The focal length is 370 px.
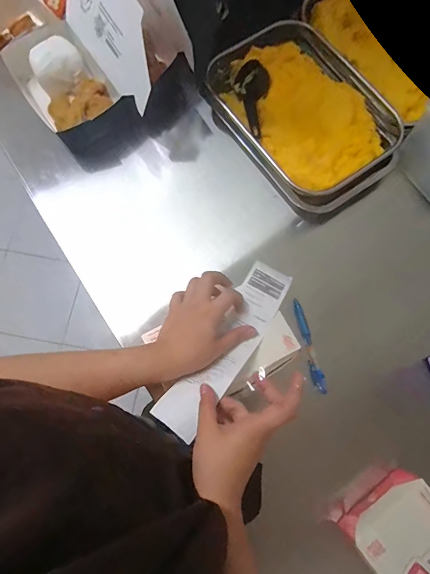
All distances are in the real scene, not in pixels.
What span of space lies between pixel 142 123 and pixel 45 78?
168mm

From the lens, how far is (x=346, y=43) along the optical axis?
63.1cm

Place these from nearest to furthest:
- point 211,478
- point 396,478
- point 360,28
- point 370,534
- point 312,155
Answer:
point 211,478 → point 370,534 → point 396,478 → point 312,155 → point 360,28

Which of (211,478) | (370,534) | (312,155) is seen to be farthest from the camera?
(312,155)

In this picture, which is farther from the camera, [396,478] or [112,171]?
[112,171]

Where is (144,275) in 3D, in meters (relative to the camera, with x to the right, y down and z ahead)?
(-0.145, -0.024, 0.765)

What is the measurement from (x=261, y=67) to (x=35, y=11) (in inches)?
16.52

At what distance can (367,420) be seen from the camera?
2.417 feet

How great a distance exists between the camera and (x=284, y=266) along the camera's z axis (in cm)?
76.0

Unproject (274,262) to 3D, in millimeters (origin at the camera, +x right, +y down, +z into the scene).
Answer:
(122, -51, 762)

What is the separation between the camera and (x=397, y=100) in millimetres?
604

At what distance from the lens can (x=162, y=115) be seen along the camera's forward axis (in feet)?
2.09

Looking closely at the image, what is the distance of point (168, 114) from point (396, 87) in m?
0.38

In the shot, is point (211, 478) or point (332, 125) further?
point (332, 125)

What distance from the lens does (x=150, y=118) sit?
638 mm

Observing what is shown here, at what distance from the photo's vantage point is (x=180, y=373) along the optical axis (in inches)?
16.89

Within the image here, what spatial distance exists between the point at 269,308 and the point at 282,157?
0.24 m

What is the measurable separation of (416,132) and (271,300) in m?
0.35

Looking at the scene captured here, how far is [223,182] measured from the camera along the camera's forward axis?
2.380 feet

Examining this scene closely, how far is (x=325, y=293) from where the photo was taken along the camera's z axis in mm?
751

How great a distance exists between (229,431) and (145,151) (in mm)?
513

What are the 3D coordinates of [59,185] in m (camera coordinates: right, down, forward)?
(-0.264, -0.173, 0.629)

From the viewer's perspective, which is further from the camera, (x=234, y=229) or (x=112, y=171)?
(x=234, y=229)
